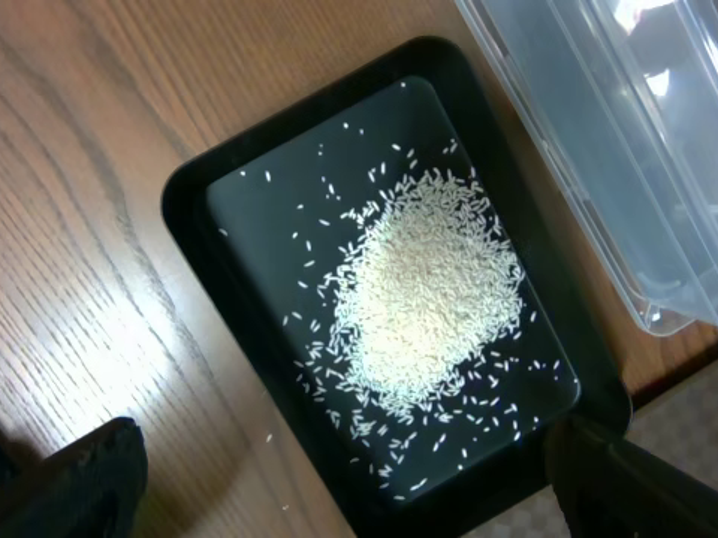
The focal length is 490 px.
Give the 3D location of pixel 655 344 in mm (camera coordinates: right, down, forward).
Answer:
(207, 53, 344)

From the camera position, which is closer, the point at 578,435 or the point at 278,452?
the point at 578,435

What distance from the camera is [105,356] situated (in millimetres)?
298

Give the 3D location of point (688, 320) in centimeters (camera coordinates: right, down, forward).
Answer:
(22.8, 3.6, 34.2)

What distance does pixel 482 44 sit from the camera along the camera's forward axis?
30.2 centimetres

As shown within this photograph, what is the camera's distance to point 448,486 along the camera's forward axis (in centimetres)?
33.4

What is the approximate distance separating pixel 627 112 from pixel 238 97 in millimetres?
210

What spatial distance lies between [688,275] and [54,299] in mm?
368

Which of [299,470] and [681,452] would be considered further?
[681,452]

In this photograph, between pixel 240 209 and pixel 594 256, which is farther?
pixel 594 256

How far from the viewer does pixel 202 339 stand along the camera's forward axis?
1.000 feet

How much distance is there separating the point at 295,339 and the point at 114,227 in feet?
0.43

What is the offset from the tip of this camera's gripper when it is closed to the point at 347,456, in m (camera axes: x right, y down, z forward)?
(-0.004, 0.091, 0.227)

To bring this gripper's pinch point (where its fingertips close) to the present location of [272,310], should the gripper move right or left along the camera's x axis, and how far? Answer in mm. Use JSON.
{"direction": "left", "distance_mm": 50}

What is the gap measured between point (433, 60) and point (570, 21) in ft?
0.25

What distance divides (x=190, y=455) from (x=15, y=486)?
0.27 metres

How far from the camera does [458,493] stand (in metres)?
0.33

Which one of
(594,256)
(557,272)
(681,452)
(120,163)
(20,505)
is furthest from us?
(681,452)

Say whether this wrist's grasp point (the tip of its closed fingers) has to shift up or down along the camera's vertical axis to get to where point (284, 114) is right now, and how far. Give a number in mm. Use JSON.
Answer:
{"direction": "up", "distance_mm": 118}

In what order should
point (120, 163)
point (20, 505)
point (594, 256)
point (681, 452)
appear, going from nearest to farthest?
point (20, 505), point (120, 163), point (594, 256), point (681, 452)

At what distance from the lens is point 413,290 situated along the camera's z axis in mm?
314

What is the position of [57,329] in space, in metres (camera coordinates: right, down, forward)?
(-0.187, 0.038, 0.293)

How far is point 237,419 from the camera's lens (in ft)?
1.03

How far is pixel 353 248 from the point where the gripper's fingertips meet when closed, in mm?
217

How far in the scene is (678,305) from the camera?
1.006 feet

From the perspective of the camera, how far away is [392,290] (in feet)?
1.02

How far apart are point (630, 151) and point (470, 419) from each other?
0.19m
